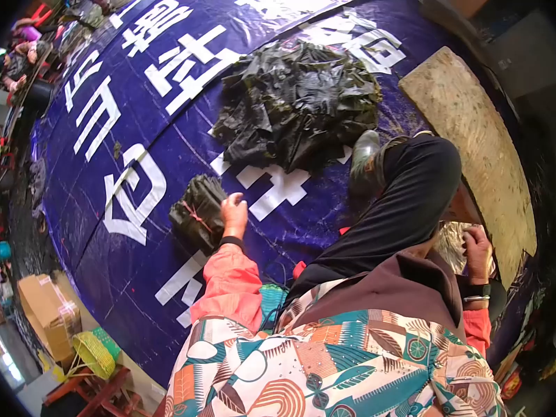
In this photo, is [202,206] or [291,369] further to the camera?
[202,206]

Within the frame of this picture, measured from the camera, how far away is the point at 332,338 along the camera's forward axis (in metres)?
0.16

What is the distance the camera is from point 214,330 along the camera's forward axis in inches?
8.36

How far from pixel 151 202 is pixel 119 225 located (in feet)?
0.75

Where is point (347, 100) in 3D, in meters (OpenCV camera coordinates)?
(0.236, -0.370, 0.635)

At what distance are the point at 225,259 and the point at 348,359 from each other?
32.9cm

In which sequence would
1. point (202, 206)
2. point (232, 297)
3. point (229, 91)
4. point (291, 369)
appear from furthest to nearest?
point (229, 91)
point (202, 206)
point (232, 297)
point (291, 369)

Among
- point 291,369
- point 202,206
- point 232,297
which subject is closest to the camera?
point 291,369

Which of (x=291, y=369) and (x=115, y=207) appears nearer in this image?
(x=291, y=369)

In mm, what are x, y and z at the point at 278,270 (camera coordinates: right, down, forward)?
(0, 222, 744)

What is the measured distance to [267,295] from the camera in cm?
66.5

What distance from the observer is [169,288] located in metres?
0.78

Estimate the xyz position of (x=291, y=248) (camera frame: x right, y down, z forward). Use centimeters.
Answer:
(4.6, 14.1, 74.1)

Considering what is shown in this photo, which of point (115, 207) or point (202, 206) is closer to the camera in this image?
point (202, 206)

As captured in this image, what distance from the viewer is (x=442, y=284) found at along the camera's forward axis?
210mm

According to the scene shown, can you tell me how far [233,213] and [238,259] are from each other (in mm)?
133

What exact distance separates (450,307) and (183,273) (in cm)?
85.0

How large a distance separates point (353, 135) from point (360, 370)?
708 millimetres

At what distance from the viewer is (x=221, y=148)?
746mm

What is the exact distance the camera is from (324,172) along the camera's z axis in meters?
0.72

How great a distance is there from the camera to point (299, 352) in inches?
5.76

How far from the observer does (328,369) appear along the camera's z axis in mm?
125

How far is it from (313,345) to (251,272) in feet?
0.90
